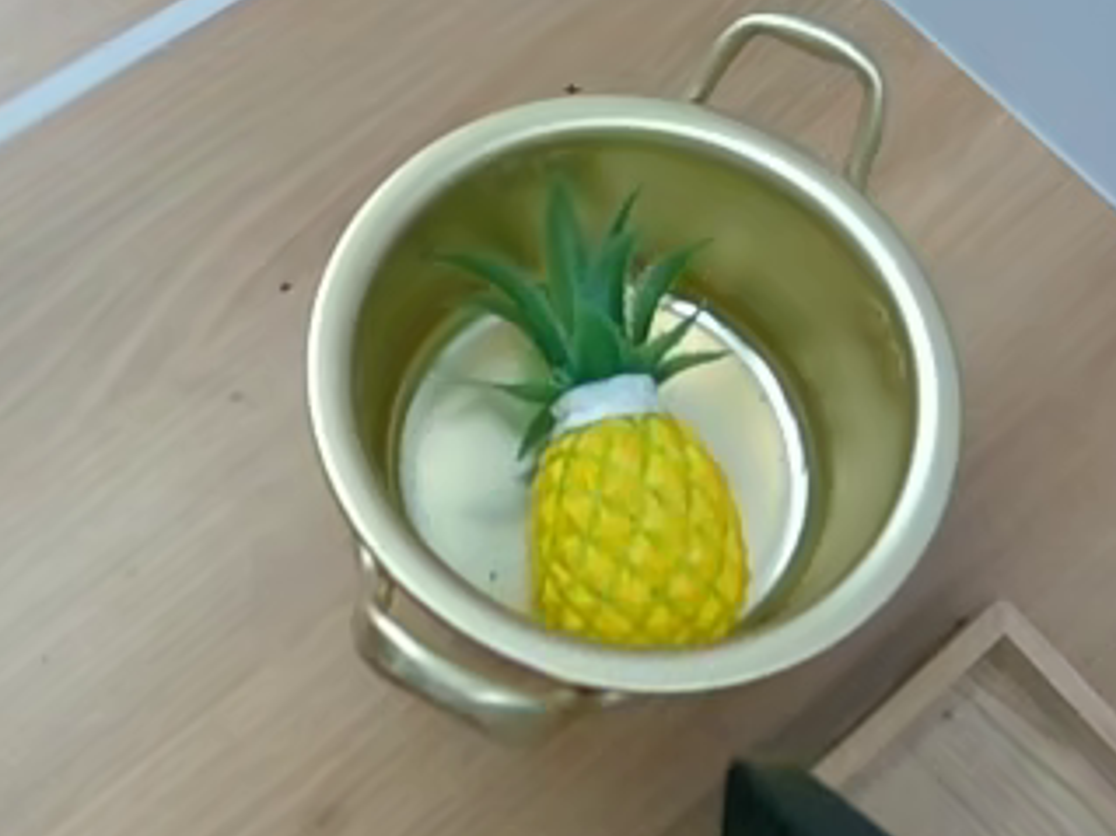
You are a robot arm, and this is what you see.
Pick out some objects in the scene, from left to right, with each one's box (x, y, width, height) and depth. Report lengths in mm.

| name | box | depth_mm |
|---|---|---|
| gold metal pot | [308, 14, 651, 724] | 398 |
| yellow toy pineapple | [448, 185, 301, 466] | 346 |

